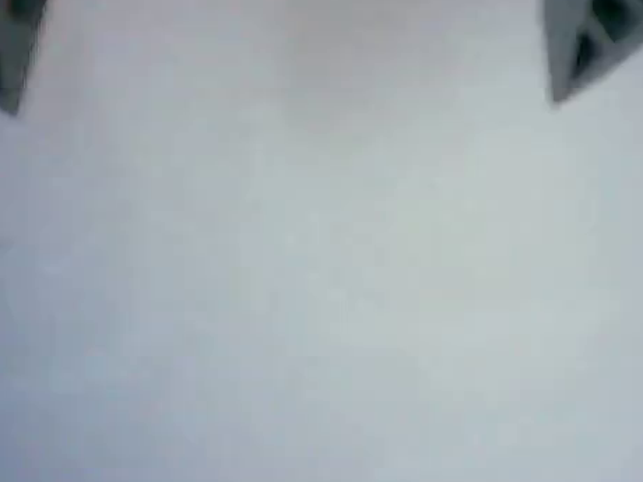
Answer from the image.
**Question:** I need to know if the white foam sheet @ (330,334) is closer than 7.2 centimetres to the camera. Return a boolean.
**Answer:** false

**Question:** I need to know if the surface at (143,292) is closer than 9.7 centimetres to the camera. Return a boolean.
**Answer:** false

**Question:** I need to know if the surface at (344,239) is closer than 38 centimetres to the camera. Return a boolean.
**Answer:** true

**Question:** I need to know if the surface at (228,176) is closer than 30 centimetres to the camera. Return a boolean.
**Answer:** true

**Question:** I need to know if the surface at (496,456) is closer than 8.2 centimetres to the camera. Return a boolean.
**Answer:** false

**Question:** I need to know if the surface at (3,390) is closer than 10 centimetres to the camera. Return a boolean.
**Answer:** false

